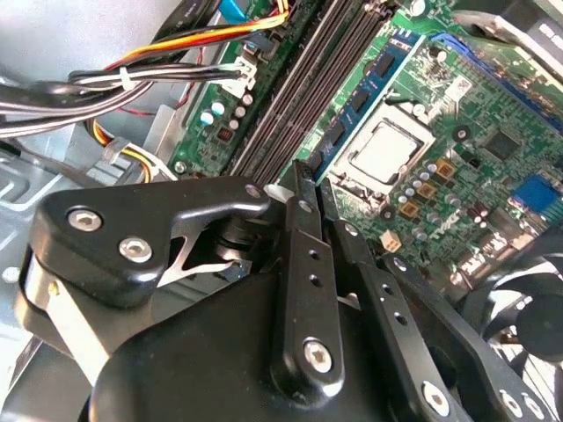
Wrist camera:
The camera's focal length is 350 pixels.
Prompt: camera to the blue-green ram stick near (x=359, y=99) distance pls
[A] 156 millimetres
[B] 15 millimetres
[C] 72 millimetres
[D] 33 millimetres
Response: A

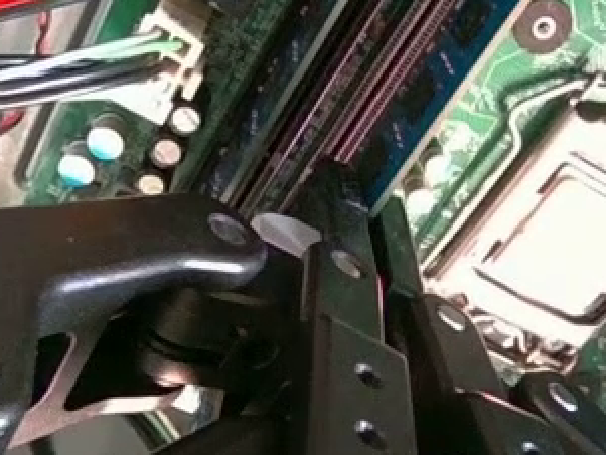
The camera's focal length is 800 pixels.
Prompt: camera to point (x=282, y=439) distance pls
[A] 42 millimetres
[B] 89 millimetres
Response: B

